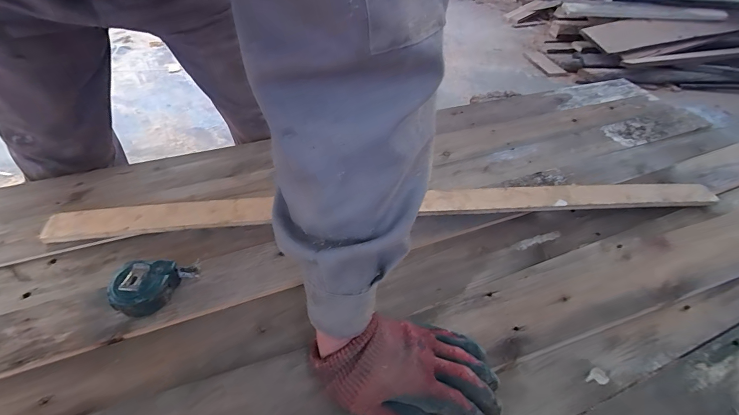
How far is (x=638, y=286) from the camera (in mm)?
470

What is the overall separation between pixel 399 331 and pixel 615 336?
0.27 m

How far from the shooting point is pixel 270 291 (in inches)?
17.79

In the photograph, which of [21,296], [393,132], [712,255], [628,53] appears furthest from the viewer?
[628,53]

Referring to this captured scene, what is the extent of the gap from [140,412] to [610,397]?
0.48m

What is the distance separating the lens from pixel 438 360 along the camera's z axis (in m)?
0.35

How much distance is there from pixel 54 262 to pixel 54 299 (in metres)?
0.07

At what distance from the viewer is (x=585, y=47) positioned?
6.735 ft

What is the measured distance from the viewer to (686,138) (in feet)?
2.49

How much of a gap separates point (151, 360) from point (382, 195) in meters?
0.33

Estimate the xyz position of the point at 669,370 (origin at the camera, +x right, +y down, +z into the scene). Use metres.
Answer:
(0.343, 0.187, 0.414)

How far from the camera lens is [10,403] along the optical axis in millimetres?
361

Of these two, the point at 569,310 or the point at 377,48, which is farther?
the point at 569,310

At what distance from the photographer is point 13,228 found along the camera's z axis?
499 millimetres

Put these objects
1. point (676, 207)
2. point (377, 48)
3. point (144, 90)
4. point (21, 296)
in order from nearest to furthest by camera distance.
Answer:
point (377, 48), point (21, 296), point (676, 207), point (144, 90)

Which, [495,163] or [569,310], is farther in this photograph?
[495,163]

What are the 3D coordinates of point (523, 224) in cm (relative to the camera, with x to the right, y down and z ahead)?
(24.3, 2.7, 57.1)

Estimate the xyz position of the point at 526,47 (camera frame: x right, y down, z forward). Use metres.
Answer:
(1.054, -1.070, 2.426)

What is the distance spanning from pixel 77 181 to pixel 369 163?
0.55 metres

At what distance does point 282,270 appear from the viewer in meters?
0.47

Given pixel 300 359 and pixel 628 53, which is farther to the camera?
pixel 628 53

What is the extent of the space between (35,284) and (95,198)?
0.15 metres

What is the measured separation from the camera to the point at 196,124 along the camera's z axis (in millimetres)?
1660
